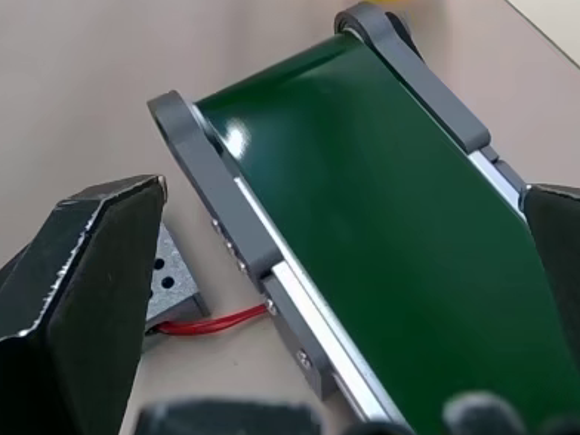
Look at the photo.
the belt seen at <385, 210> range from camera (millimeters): 223
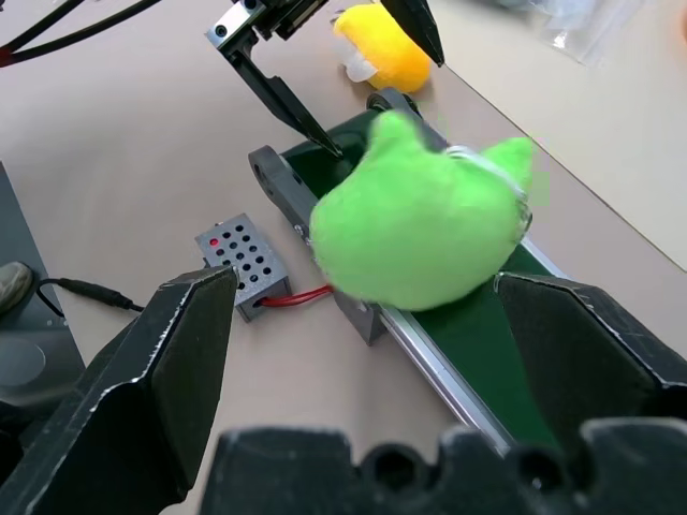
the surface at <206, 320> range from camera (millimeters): 79
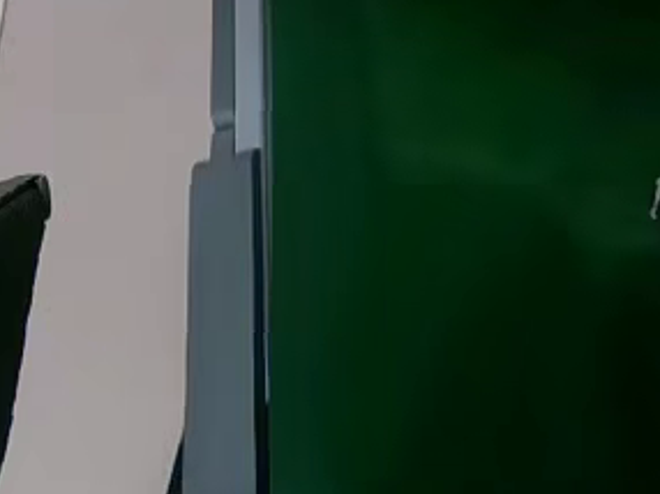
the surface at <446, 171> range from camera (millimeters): 153
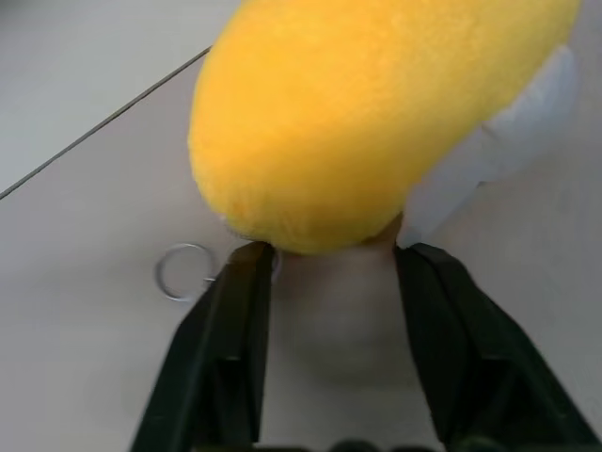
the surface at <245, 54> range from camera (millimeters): 76
